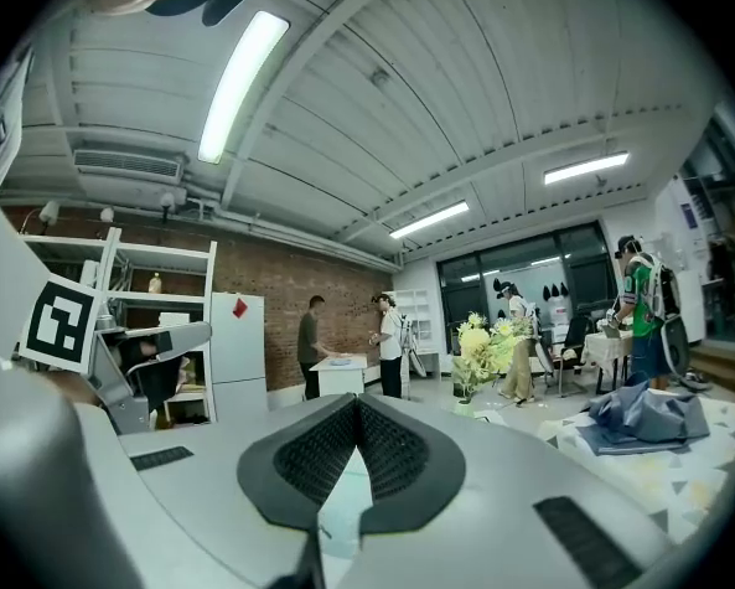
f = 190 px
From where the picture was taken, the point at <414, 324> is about 377.7 centimeters away.
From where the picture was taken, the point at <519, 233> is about 294.5 centimeters away.
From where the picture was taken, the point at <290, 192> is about 216.5 centimeters away.
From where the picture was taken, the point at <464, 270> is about 383.7 centimeters away.
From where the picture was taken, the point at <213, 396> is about 122.1 centimeters away.
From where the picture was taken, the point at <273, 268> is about 254.8 centimeters away.
